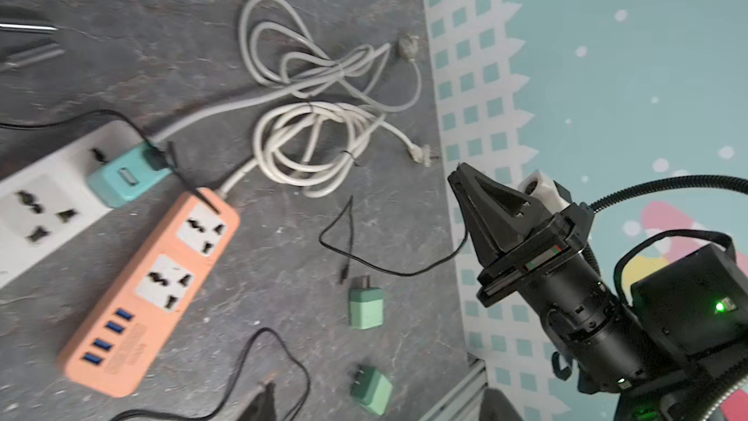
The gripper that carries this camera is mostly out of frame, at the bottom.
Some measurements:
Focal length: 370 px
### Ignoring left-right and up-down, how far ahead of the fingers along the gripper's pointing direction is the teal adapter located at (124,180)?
6.3 in

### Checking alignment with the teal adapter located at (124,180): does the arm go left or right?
Left

